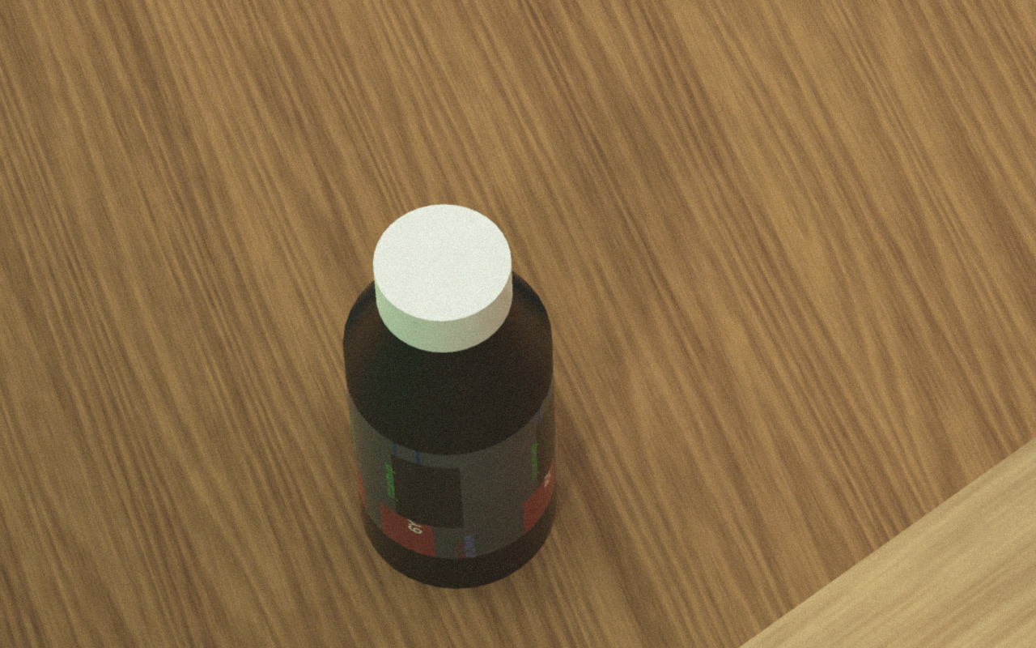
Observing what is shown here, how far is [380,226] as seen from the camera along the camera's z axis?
103.1 centimetres

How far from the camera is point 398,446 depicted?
0.925 metres

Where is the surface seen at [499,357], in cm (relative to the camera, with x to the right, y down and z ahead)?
(-0.4, 0.7, 90.9)

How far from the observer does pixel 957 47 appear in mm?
1056

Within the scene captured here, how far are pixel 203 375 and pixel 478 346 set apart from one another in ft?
0.410

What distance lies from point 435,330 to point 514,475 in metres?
0.060

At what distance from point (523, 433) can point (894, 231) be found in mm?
143

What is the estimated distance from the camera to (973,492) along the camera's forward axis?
581mm

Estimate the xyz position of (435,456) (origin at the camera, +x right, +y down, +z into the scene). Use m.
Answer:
(-0.018, 0.030, 0.924)

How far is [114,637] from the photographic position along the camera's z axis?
3.189ft

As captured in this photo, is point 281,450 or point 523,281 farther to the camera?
point 281,450

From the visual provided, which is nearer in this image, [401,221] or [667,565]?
[401,221]

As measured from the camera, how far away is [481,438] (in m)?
0.919

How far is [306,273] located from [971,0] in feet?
0.614

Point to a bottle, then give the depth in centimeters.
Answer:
(452, 402), 91.0 centimeters

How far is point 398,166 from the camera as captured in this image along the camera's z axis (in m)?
1.040

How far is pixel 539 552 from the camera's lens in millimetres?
982
